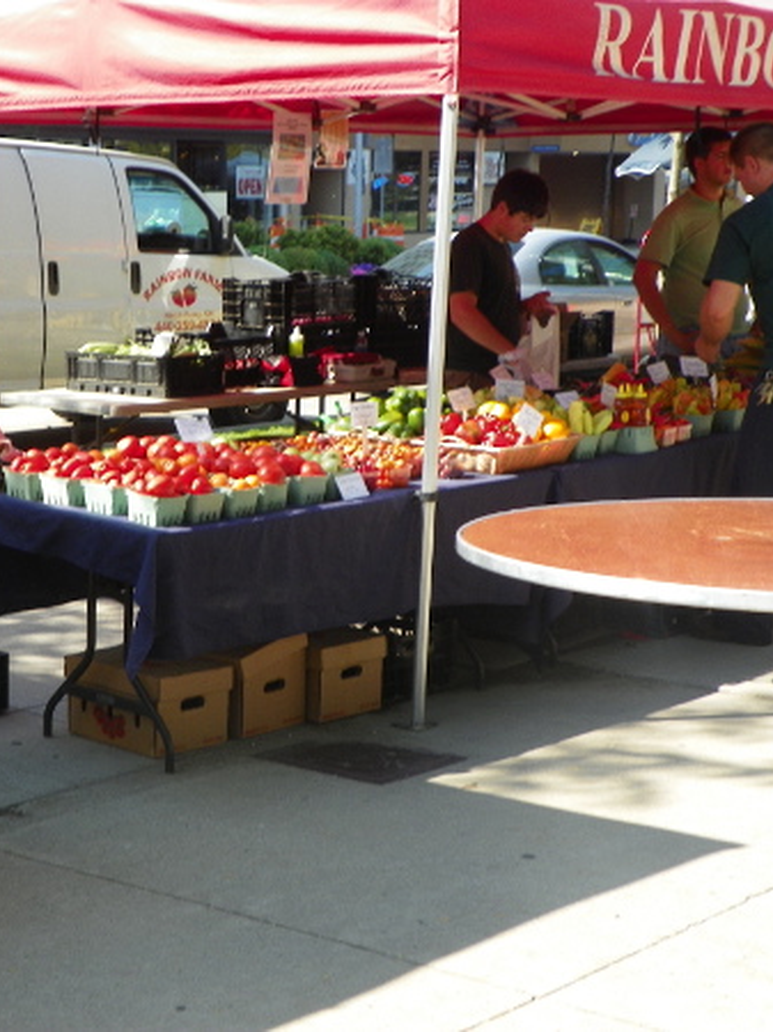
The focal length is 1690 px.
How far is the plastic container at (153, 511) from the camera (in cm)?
584.4
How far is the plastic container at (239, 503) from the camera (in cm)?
606.2
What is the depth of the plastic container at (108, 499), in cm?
603.1
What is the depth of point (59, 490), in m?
6.193
